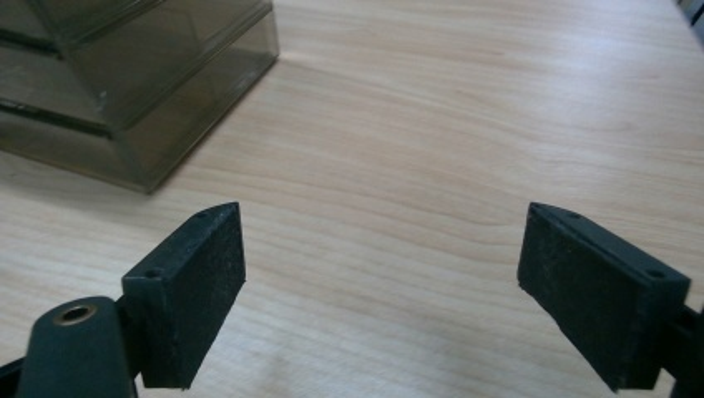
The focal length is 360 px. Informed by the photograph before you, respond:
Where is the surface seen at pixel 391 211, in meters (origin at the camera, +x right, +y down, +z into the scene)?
(0.018, 0.006, 0.161)

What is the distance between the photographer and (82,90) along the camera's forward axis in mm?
124

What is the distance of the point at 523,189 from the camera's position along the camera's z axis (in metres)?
0.170

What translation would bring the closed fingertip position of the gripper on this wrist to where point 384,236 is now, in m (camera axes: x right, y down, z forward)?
(0.005, 0.009, 0.041)

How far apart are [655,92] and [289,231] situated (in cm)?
24.0

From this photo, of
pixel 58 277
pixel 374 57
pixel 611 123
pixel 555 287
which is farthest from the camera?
pixel 374 57

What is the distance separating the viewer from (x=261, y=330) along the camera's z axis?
12.7 centimetres

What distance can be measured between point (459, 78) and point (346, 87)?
7.3 cm

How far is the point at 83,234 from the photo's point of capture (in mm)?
152

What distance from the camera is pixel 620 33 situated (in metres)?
0.273

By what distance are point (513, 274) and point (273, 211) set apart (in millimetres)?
104

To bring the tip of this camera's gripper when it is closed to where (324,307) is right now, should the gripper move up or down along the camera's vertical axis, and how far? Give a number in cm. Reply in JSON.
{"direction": "down", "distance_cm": 3.4}

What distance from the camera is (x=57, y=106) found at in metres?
0.138

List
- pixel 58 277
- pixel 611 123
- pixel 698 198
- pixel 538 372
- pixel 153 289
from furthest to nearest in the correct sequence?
pixel 611 123, pixel 698 198, pixel 58 277, pixel 538 372, pixel 153 289

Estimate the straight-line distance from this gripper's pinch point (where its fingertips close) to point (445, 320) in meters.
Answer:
0.048

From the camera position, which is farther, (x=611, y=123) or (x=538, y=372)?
(x=611, y=123)

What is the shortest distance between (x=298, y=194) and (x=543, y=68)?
189mm

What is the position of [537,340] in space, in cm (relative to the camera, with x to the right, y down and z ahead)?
(6.5, 5.0, 12.5)

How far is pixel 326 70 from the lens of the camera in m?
0.236

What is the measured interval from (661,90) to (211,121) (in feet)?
0.893

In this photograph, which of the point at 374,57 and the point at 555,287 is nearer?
the point at 555,287

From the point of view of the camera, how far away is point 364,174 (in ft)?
0.576

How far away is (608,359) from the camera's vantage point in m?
0.069

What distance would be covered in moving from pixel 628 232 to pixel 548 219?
0.102m

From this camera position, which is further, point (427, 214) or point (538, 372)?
point (427, 214)

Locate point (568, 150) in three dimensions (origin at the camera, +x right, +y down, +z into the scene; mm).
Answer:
(114, -26, 188)

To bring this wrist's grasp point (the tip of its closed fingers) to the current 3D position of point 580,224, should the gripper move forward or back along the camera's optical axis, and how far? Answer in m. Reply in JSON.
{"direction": "back", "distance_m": 0.032}
